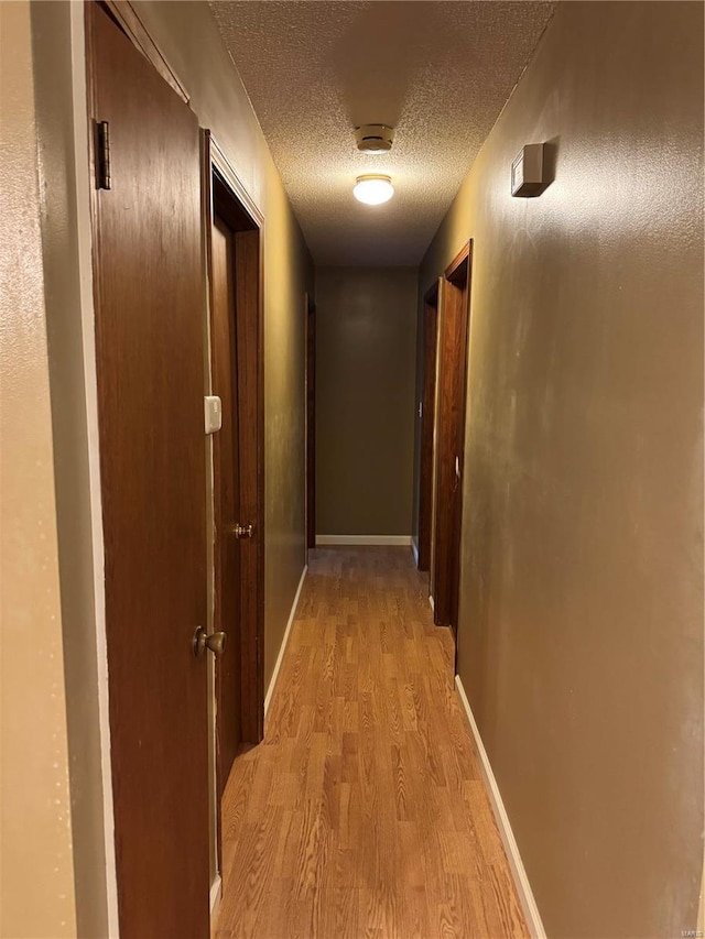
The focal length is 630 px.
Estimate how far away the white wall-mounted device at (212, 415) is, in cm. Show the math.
Opposite edges: (212, 395), (213, 434)
Actual span: about 10.5 cm
Span in the image = sqrt((213 - 212)^2 + (434 - 395)^2) = 39 px
Distance from the camera = focal length * actual span / span in the image = 630 * 10.5 / 39 = 169.6 cm
